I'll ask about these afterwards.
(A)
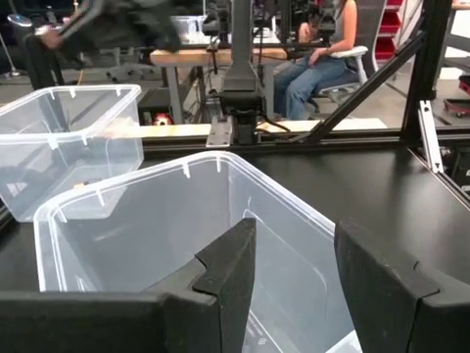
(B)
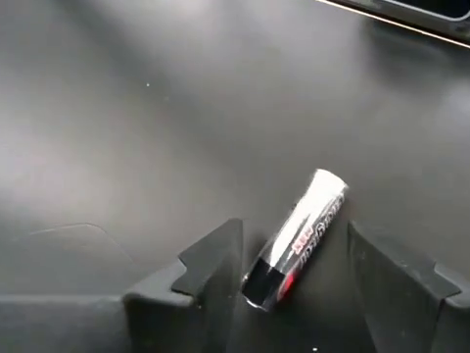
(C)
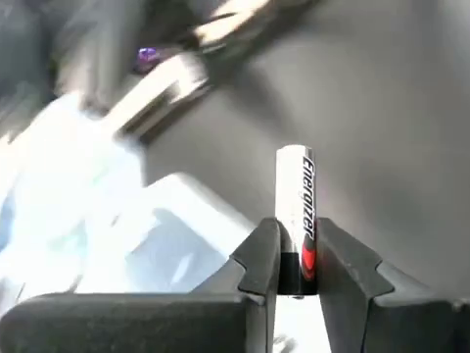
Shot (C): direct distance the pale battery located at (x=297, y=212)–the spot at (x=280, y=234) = 0.009 meters
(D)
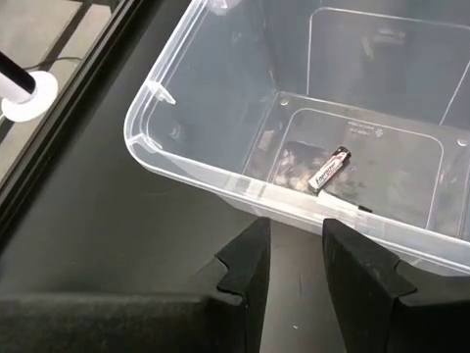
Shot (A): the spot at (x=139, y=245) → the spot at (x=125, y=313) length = 0.335 meters
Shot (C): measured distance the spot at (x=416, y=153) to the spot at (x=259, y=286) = 0.284 meters
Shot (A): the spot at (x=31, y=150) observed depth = 0.481 meters
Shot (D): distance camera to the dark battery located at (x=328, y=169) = 0.314 meters
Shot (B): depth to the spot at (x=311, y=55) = 0.125 meters
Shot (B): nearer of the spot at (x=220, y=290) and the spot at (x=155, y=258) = The spot at (x=220, y=290)
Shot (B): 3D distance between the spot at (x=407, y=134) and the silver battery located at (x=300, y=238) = 0.052 meters
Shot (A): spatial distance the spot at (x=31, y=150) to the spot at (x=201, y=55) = 1.798 meters
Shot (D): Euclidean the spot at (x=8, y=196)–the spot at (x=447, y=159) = 0.487 meters
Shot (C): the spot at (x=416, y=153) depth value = 0.287 meters
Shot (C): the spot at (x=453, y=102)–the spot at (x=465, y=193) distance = 0.093 meters
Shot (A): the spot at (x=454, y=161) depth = 0.727 meters
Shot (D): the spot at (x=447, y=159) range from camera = 0.299 meters
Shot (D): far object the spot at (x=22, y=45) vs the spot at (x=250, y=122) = The spot at (x=22, y=45)
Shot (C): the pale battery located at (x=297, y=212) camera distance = 0.097 meters
